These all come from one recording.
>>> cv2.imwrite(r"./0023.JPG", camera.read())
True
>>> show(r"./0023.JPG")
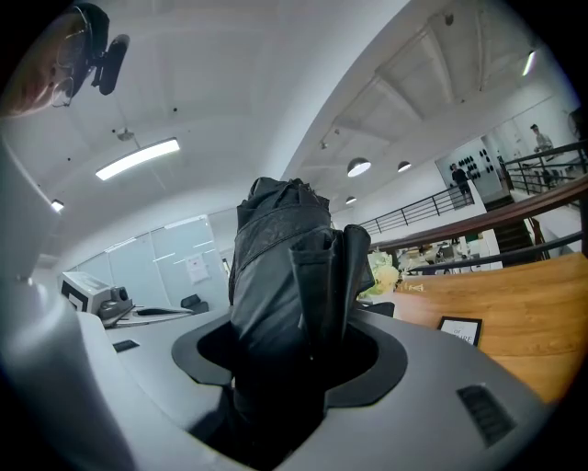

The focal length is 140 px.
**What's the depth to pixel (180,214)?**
Roughly 2.0 m

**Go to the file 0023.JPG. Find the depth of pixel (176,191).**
Roughly 2.0 m

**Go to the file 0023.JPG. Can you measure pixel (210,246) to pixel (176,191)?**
Roughly 1.2 m

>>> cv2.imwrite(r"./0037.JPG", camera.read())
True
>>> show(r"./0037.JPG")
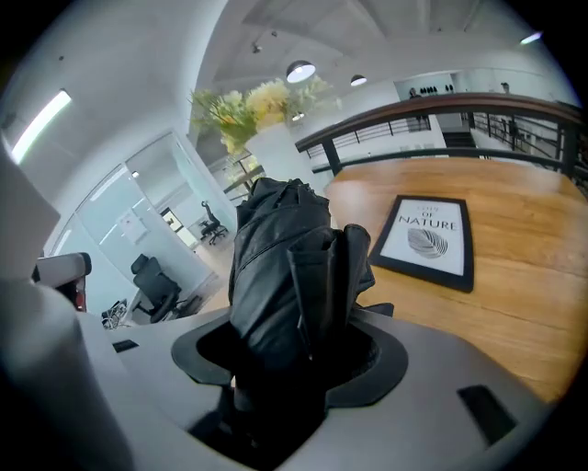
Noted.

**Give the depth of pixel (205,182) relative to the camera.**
Roughly 1.9 m

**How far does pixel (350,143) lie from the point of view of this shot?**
Roughly 4.7 m

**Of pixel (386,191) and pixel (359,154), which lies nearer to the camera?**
Pixel (386,191)

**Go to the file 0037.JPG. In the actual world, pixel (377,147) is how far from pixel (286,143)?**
Roughly 5.8 m

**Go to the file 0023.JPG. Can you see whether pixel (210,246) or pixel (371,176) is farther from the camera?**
Pixel (371,176)

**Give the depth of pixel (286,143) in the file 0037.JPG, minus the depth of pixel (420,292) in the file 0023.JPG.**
-0.3 m

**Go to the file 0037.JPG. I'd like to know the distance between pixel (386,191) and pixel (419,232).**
Roughly 0.2 m

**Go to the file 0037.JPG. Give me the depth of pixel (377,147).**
Roughly 4.2 m

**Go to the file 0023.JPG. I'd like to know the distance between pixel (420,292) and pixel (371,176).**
Roughly 5.8 m

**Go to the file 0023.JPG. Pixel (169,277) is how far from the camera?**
Roughly 1.8 m

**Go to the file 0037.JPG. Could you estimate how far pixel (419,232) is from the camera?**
Roughly 0.2 m

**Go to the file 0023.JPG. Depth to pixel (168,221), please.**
Roughly 1.9 m

